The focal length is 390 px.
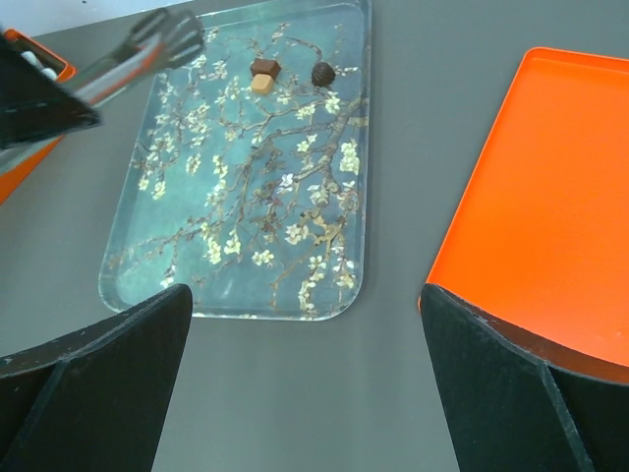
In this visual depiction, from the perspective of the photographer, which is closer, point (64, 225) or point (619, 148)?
point (619, 148)

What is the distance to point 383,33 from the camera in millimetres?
490

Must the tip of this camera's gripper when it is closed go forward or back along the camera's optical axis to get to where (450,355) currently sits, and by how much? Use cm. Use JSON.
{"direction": "back", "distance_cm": 3.1}

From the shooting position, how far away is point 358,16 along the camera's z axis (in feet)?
1.678

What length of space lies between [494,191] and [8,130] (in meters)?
0.409

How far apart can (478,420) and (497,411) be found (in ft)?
0.042

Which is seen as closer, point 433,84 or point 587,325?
point 587,325

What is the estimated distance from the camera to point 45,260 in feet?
1.643

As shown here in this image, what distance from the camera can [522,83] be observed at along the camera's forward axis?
415 millimetres

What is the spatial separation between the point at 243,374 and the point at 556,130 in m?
0.399

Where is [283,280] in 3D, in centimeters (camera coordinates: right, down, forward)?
(-3.2, 4.3, 40.1)

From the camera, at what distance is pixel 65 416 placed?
0.238 feet

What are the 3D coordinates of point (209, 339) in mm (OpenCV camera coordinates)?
(-109, 105, 401)

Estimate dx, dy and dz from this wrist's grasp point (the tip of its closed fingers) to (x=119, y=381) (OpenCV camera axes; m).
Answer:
(-0.044, 0.014, -0.056)

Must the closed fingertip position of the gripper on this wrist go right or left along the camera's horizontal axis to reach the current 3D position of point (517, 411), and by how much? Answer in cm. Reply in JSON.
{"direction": "right", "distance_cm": 4.6}

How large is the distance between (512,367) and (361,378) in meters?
0.286

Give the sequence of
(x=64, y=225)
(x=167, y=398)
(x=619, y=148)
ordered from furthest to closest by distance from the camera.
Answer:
(x=64, y=225) → (x=619, y=148) → (x=167, y=398)

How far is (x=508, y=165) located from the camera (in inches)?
15.19

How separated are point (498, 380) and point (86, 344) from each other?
0.094 m

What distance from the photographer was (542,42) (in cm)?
42.7

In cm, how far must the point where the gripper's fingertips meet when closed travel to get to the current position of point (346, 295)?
23.5

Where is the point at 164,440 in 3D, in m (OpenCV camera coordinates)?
(-0.148, 0.198, 0.376)

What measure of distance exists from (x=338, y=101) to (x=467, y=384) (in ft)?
1.362

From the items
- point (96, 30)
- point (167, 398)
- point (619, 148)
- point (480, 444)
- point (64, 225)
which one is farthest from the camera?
point (96, 30)

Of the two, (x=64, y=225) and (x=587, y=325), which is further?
(x=64, y=225)

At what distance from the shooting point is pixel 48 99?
0.285 metres

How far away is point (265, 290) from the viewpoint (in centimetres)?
40.2
